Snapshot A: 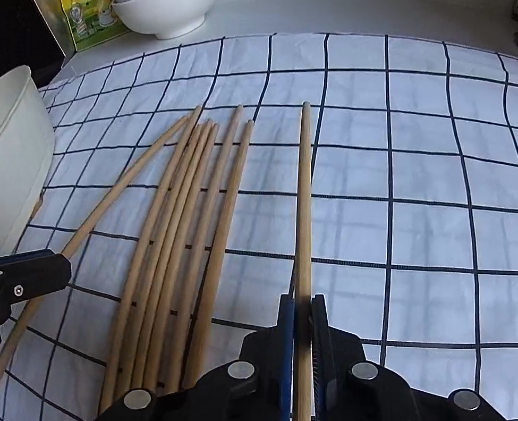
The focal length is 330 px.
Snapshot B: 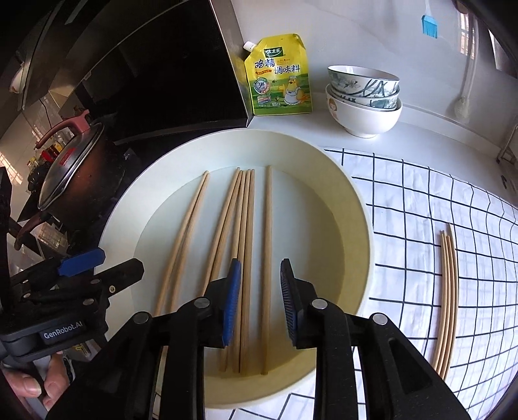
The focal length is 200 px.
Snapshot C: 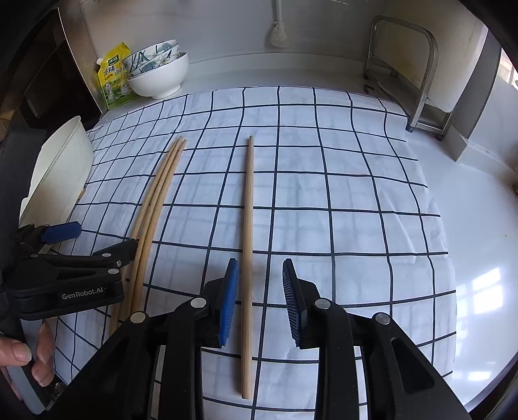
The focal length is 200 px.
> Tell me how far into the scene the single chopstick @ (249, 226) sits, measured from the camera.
about 15.6 centimeters
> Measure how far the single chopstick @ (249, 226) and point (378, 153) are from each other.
about 16.5 centimeters
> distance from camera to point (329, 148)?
about 19.3 centimeters
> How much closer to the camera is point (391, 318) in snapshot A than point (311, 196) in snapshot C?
2.8 centimeters
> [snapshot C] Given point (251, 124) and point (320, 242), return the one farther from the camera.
point (251, 124)
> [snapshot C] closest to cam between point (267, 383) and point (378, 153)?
point (267, 383)
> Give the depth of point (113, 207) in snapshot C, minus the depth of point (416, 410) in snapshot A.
12.5 centimeters
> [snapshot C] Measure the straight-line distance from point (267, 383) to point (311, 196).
about 14.9 centimeters
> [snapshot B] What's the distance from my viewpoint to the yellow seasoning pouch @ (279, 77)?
about 31.8 centimeters
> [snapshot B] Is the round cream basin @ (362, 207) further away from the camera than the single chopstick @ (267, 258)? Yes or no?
no
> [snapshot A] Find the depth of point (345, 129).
about 20.7 centimeters
